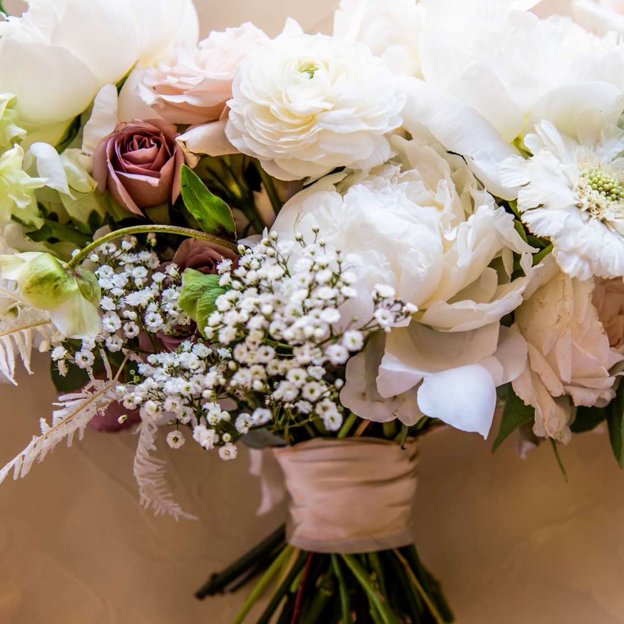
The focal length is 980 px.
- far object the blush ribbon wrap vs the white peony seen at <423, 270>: The blush ribbon wrap.
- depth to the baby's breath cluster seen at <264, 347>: 13.8 inches.
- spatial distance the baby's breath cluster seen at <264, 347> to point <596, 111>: 6.2 inches.
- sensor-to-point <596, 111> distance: 15.1 inches.
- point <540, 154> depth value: 14.5 inches.
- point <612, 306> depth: 16.0 inches.
